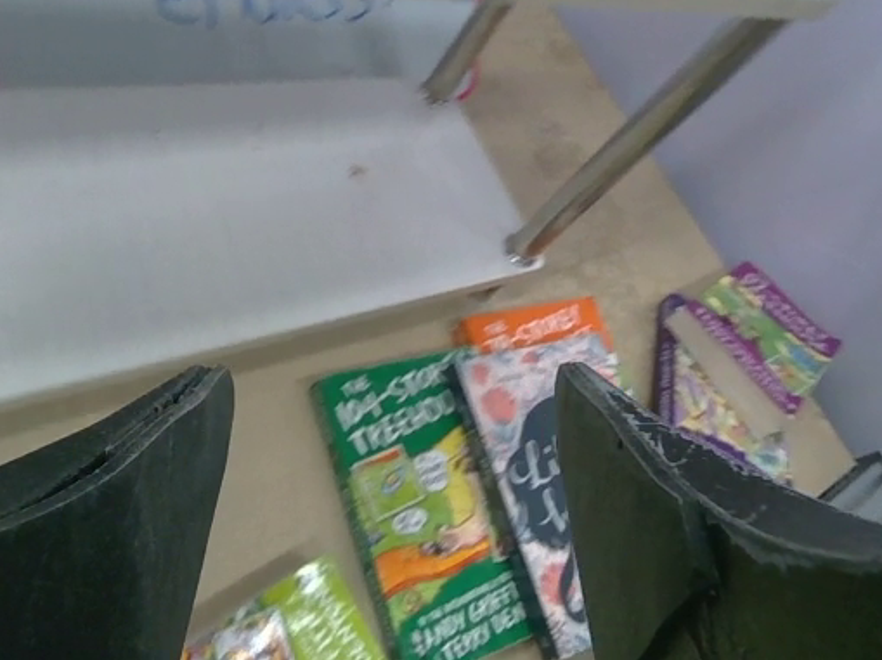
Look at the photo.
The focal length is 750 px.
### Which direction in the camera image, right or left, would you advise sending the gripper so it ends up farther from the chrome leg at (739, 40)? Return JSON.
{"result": "left"}

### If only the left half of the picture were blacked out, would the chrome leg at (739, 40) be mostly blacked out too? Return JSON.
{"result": "no"}

